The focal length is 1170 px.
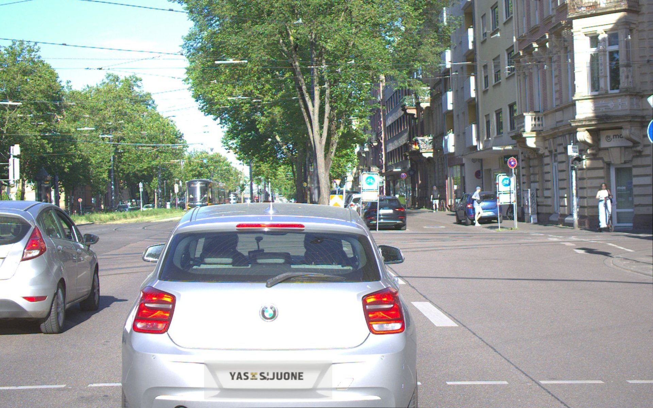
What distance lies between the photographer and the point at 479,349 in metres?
11.2

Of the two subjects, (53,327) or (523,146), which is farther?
(523,146)

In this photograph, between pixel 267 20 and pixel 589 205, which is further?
pixel 267 20

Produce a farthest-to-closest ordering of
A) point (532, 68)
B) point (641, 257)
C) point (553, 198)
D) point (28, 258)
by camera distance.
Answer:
point (532, 68) → point (553, 198) → point (641, 257) → point (28, 258)

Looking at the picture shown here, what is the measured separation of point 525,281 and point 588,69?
78.2 ft

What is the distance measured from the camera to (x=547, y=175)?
170ft

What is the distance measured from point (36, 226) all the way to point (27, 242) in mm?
274

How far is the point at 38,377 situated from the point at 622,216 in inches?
1399

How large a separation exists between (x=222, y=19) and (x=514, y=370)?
4867 cm

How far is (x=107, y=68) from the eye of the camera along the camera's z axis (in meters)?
34.6

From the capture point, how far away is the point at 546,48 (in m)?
50.3

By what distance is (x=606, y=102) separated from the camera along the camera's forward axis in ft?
136

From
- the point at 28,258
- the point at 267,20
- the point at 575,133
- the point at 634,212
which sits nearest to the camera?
the point at 28,258

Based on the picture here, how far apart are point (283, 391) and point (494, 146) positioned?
2400 inches

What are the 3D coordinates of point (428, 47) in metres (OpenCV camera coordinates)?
(5.30, -7.75, 59.62)

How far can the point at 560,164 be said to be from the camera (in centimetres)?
4950

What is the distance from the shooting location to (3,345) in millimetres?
11524

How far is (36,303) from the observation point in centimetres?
1168

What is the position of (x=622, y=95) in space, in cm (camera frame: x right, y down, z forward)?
(1050, -366, 4098)

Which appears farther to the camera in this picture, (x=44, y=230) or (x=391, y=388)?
(x=44, y=230)

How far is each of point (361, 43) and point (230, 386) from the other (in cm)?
5571

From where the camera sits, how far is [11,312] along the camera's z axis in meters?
11.5

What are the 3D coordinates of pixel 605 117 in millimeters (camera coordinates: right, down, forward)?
(9981, -2894, 41320)
